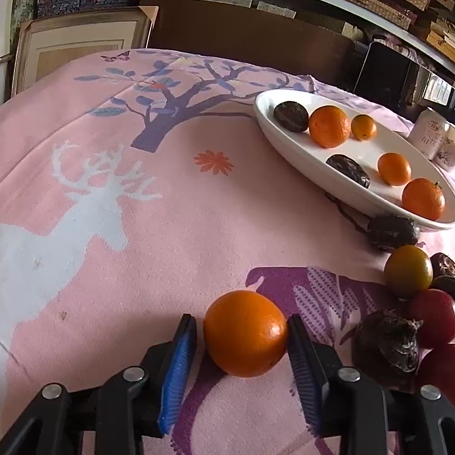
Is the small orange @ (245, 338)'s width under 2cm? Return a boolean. False
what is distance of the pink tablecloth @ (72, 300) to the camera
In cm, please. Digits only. 11.9
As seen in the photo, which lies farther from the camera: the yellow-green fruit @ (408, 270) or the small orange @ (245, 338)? yellow-green fruit
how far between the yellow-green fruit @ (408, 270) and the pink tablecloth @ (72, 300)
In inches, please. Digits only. 7.6
